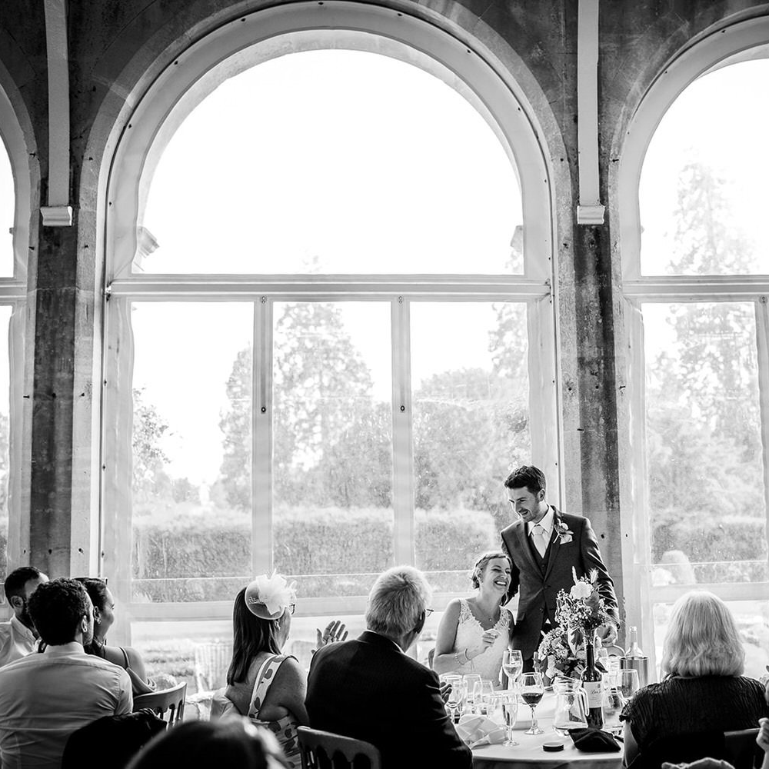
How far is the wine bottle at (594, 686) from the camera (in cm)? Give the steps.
Endpoints: (589, 632), (594, 728)
Actual span ≈ 38.7 cm
Span in the image = √((594 − 589)² + (728 − 632)²) = 96 px
Focal length ≈ 970 px
Distance = focal length × actual span / span in the image = 970 × 38.7 / 96 = 391.0 cm
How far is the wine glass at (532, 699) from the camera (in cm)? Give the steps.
Endpoints: (531, 672), (531, 735)
Actual span ≈ 23.7 cm
Span in the image = 735 − 672 = 63 px
Distance = focal length × actual span / span in the image = 970 × 23.7 / 63 = 364.9 cm
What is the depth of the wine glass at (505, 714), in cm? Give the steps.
Endpoints: (506, 690), (505, 744)
Actual span ≈ 20.5 cm
Span in the image = √((506 − 505)² + (744 − 690)²) = 54 px
Distance = focal length × actual span / span in the image = 970 × 20.5 / 54 = 368.2 cm
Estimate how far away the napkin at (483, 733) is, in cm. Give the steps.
Endpoints: (456, 730), (505, 730)
Actual span ≈ 18.2 cm
Span in the image = 505 − 456 = 49 px
Distance = focal length × actual span / span in the image = 970 × 18.2 / 49 = 360.3 cm
